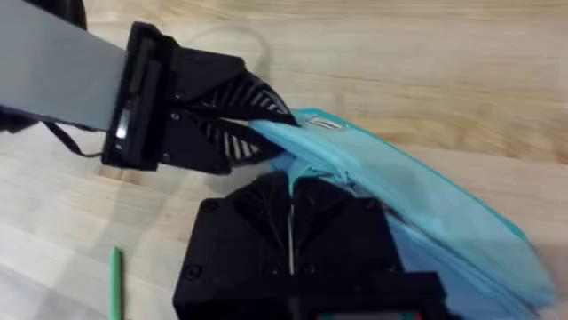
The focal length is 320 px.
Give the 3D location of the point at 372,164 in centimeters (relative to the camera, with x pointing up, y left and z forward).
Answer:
(-0.6, -5.4, 20.9)

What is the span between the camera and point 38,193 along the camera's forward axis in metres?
0.430

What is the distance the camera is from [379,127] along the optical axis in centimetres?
30.4

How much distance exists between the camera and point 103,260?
0.360 m

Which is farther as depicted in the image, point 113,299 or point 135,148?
point 113,299

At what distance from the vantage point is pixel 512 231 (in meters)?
0.213

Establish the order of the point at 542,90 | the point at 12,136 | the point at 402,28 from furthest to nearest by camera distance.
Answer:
1. the point at 12,136
2. the point at 402,28
3. the point at 542,90

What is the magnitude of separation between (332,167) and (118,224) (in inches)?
10.96

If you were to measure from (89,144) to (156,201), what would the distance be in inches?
5.82

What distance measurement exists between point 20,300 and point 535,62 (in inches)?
23.27

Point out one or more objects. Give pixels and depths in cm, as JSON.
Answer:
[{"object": "bag", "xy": [426, 213], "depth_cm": 18.7}]

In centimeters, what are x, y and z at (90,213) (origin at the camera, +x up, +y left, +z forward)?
(-7.0, 23.6, 38.8)

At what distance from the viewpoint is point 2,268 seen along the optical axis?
16.05 inches

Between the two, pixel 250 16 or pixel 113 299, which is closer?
pixel 113 299

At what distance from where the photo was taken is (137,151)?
216 millimetres

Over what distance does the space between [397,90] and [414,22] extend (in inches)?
3.02

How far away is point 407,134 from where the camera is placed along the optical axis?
29.3cm

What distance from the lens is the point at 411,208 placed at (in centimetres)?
18.7
